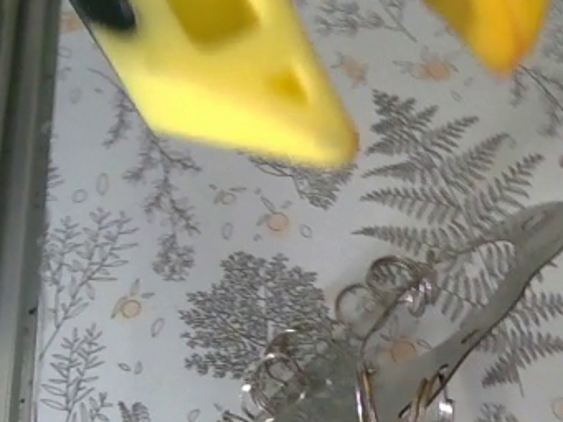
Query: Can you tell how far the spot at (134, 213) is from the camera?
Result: 30.1 cm.
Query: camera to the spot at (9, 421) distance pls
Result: 26.4 cm.
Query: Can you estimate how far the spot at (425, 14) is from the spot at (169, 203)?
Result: 17.6 cm.
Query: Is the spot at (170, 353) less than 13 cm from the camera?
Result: No.
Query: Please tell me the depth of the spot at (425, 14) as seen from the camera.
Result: 35.4 cm.
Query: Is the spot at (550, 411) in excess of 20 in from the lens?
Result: No.
